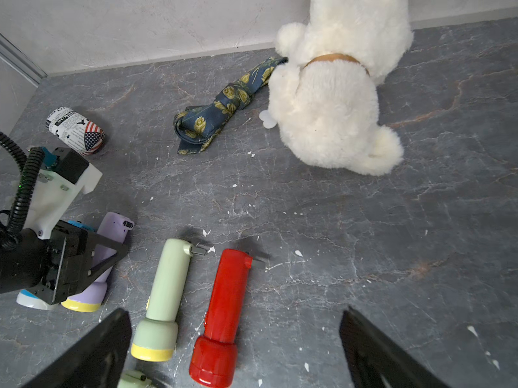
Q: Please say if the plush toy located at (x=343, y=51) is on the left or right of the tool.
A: right
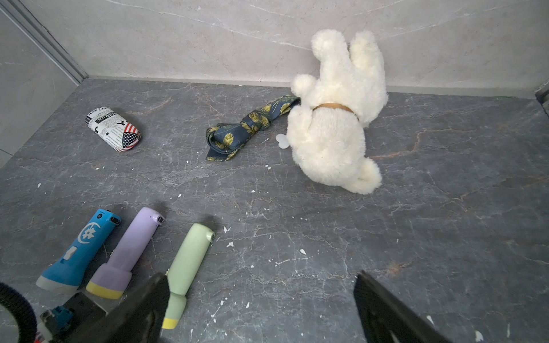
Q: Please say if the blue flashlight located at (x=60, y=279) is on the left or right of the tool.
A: left
